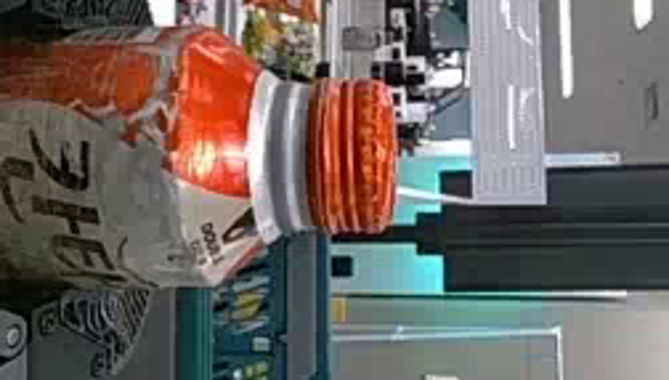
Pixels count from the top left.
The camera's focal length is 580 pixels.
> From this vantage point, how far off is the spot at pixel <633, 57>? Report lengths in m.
It's about 4.155 meters away.
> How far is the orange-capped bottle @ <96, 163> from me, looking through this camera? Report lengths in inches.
About 5.2 inches from the camera.
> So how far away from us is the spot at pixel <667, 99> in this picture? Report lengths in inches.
The depth is 140.6 inches.
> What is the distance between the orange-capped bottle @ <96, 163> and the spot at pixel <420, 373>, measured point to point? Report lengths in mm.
2257 millimeters or so.
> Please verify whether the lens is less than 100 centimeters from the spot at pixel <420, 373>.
no
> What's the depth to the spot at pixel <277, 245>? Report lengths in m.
The depth is 0.544 meters.
